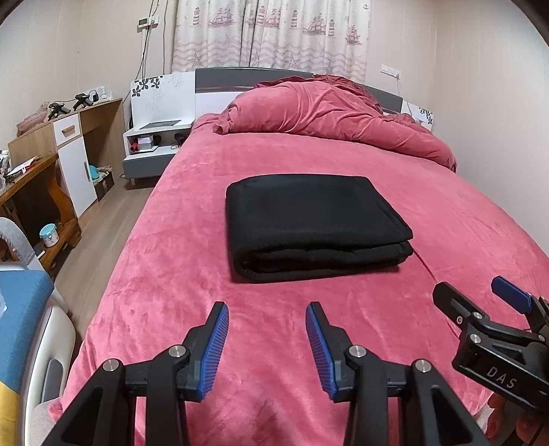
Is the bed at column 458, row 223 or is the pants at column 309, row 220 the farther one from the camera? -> The bed
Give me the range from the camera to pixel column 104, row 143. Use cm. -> 158.8 cm
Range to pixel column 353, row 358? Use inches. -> 2.7 in
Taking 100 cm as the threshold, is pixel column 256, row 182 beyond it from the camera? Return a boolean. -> False
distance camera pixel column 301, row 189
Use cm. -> 41.9 cm
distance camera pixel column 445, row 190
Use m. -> 0.778 m
